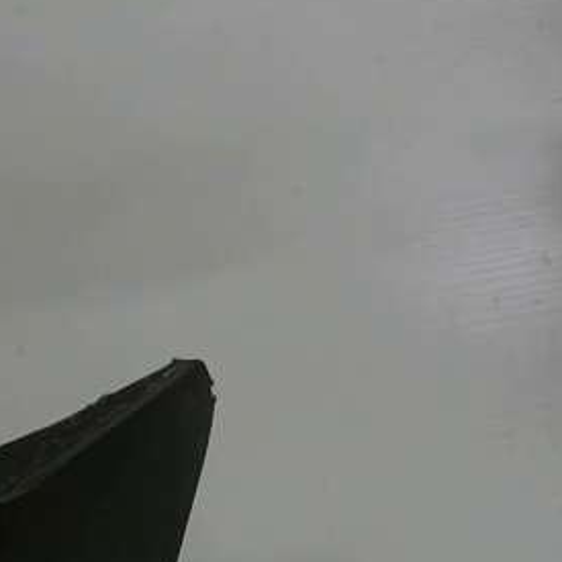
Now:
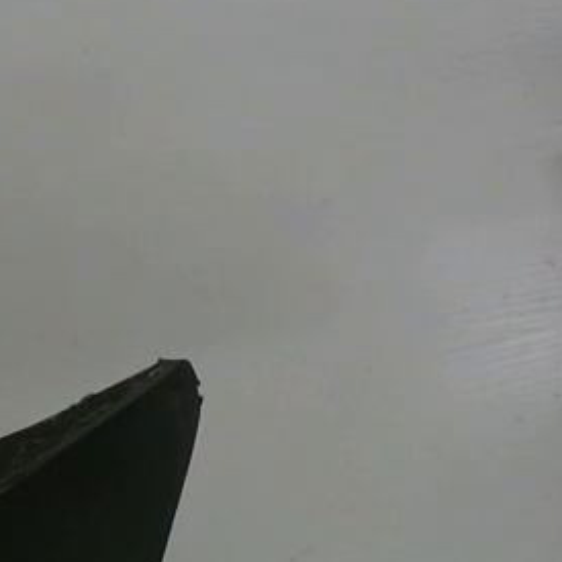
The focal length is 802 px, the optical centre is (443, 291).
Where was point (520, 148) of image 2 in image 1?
[513, 131]
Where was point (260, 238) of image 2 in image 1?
[225, 233]
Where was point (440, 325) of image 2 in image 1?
[424, 332]
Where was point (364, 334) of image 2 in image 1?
[341, 342]
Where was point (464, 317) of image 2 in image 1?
[450, 323]
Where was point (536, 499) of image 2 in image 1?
[525, 520]
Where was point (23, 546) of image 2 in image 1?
on the gripper
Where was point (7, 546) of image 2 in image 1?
on the gripper
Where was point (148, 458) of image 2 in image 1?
on the gripper
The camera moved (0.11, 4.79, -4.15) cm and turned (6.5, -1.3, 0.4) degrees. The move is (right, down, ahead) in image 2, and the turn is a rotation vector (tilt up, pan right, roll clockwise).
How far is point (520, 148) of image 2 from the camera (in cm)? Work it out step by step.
In image 1: (513, 131)
Lens distortion: small
Without the rotation = (513, 131) rotated by (-6.5, 1.3, -0.4) degrees = (529, 223)
Disparity in y = 223 - 148 = 75 px
Pixels from centre = 223 - 291 = -68 px
Depth = (focal length · move down - pixels from centre · move ahead) / disparity = (802 · 4.79 - (-68) · (-4.15)) / 75 = (3841.58 - 282.2) / 75 = 3559.38 / 75 = 47.5 cm
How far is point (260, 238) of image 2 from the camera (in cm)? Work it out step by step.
In image 1: (225, 233)
Lens distortion: small
Without the rotation = (225, 233) rotated by (-6.5, 1.3, -0.4) degrees = (245, 326)
Disparity in y = 326 - 238 = 88 px
Pixels from centre = 326 - 291 = 35 px
Depth = (focal length · move down - pixels from centre · move ahead) / disparity = (802 · 4.79 - 35 · (-4.15)) / 88 = (3841.58 - (-145.25)) / 88 = 3986.83 / 88 = 45.3 cm
